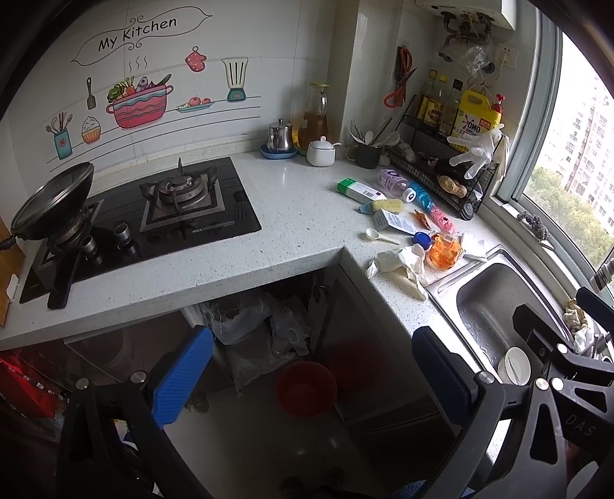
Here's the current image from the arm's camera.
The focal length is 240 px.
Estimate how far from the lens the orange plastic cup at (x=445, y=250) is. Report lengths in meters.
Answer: 0.413 m.
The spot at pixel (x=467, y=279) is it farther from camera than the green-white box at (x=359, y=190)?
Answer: No.
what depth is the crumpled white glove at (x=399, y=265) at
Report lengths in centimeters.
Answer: 40.2 cm.
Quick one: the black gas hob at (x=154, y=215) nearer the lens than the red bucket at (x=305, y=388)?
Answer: Yes.
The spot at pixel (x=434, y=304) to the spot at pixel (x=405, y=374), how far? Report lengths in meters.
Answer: 0.143 m.
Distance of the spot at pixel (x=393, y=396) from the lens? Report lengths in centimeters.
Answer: 43.7 cm.
